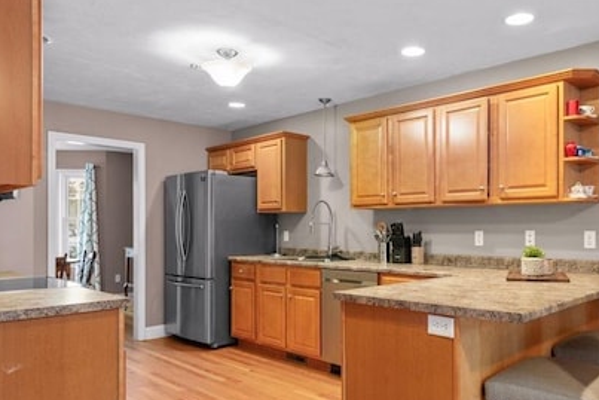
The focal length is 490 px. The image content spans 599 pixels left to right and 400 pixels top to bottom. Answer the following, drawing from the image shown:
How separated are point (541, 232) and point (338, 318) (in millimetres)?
1706

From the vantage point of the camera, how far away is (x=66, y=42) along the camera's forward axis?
352 centimetres

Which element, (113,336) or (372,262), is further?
(372,262)

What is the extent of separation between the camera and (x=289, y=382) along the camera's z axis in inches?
151

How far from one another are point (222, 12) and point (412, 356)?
2.16 m

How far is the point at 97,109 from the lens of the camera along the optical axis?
5381 mm

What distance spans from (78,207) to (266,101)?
4.80 m

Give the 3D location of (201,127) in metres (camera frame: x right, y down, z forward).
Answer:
(-1.13, -0.85, 6.15)

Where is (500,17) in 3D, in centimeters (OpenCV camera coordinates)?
(118, -107, 281)

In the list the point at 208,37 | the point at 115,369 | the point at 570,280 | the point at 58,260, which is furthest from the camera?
the point at 58,260

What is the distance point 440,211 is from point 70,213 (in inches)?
257

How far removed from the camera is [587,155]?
296 centimetres

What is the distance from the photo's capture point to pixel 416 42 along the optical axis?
10.7 ft

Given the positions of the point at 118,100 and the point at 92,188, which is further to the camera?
the point at 92,188

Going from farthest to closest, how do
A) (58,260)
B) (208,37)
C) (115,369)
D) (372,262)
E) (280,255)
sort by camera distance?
(58,260)
(280,255)
(372,262)
(208,37)
(115,369)

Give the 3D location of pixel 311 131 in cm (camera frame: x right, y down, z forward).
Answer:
(14, -71, 527)

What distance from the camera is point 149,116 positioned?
568 cm

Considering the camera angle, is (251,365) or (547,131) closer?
(547,131)

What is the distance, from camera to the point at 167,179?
5.69m

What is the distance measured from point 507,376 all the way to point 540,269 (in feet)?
3.49

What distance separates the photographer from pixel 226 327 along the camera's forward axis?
202 inches

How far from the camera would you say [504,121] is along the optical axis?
10.7 feet

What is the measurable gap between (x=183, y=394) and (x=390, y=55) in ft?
9.38
